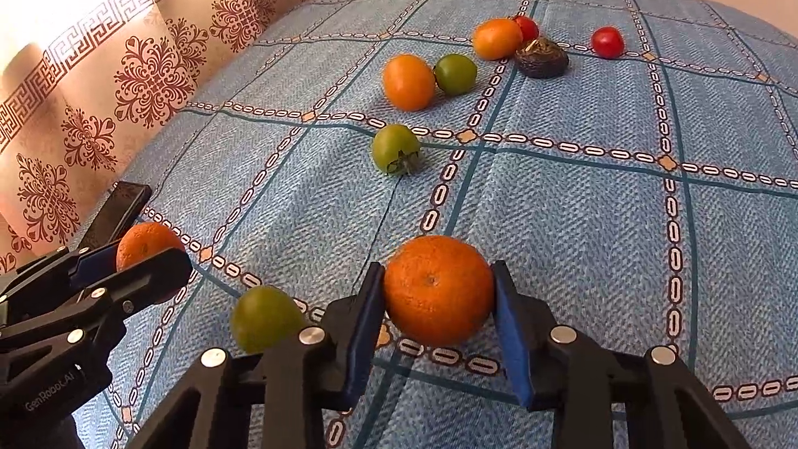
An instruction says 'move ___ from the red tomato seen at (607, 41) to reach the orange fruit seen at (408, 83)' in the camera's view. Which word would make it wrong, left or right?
right
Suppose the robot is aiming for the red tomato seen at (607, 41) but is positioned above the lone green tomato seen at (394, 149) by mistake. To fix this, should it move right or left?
right
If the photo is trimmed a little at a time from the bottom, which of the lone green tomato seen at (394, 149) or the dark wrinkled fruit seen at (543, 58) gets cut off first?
the lone green tomato
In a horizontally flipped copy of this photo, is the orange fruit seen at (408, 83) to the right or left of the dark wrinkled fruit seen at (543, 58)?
right
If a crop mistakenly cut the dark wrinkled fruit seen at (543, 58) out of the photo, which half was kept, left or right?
left
